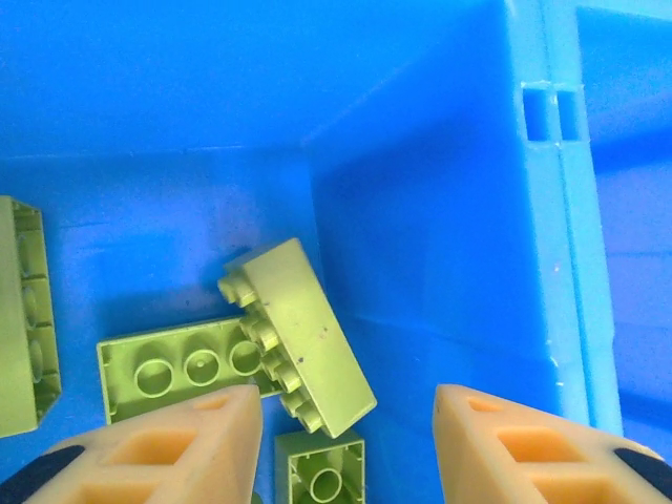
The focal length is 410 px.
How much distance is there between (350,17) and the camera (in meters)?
0.086

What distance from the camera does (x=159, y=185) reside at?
148 mm

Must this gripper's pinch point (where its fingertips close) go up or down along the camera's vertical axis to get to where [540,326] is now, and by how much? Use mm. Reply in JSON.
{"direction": "up", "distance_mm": 19}

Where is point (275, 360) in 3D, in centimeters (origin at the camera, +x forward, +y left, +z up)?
(13.4, 2.1, -3.5)

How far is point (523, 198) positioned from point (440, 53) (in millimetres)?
42

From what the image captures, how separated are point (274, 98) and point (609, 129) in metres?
0.176

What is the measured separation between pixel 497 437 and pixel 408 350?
0.069m

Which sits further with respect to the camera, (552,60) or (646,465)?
(552,60)

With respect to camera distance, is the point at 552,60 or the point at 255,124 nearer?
the point at 552,60

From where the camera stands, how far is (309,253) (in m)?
0.173

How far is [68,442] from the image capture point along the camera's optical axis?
65 mm

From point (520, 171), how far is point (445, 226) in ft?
0.089

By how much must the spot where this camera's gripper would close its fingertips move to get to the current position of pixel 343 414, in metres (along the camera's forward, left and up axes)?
(0.040, 0.000, -0.017)

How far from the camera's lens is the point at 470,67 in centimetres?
9.3

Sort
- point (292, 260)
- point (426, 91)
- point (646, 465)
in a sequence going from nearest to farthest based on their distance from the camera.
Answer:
point (646, 465), point (426, 91), point (292, 260)

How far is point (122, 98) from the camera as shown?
10.6 cm

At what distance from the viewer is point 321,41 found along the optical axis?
0.094 meters

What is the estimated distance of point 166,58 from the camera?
9.0 centimetres

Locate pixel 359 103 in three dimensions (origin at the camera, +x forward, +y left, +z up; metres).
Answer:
(0.132, -0.006, 0.048)

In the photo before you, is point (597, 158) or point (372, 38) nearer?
point (372, 38)

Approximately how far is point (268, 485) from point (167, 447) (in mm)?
107

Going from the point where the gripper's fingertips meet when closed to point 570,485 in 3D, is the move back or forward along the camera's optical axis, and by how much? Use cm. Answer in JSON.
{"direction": "back", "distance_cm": 3.7}

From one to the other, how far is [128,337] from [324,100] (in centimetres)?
9.9

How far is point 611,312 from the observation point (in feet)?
0.302

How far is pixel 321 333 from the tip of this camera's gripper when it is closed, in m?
0.039

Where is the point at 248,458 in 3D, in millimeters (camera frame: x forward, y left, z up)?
(83, 19, -42)

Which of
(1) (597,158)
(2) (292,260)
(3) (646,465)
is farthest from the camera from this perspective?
(1) (597,158)
